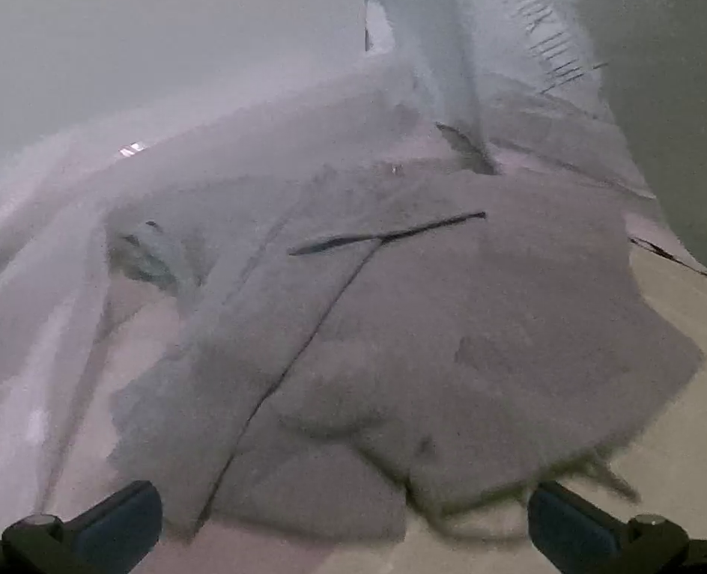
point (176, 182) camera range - 36.3 cm
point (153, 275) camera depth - 34.6 cm
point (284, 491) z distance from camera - 24.7 cm
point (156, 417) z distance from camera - 25.6 cm
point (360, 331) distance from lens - 28.0 cm
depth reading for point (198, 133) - 38.0 cm
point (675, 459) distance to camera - 28.9 cm
